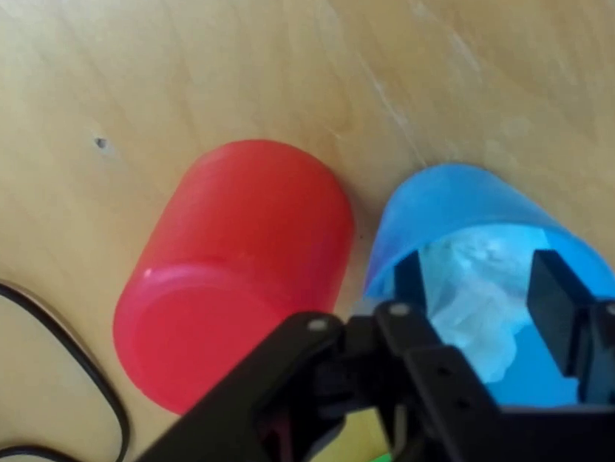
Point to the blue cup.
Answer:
(462, 191)

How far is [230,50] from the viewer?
201 mm

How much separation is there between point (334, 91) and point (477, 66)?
5.4cm

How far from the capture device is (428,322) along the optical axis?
4.71 inches

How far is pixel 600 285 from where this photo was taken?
5.54 inches

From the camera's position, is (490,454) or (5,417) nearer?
(490,454)

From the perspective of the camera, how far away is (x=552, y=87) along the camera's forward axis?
0.637 ft

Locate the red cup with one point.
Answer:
(251, 209)

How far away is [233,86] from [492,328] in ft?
0.421

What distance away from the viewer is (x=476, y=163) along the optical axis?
20.8 cm

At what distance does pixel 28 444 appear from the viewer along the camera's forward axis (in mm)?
288

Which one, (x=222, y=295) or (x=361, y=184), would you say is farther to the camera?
(x=361, y=184)

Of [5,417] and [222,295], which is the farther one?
[5,417]

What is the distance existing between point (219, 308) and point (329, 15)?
0.111 m

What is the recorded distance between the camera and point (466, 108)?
20.0 cm

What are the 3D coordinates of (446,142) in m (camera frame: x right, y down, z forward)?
(0.054, -0.035, 0.206)

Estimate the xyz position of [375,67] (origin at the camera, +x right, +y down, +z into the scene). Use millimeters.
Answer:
(25, -60, 198)

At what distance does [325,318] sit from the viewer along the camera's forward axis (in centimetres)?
12.0

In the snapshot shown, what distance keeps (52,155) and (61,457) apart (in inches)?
6.15
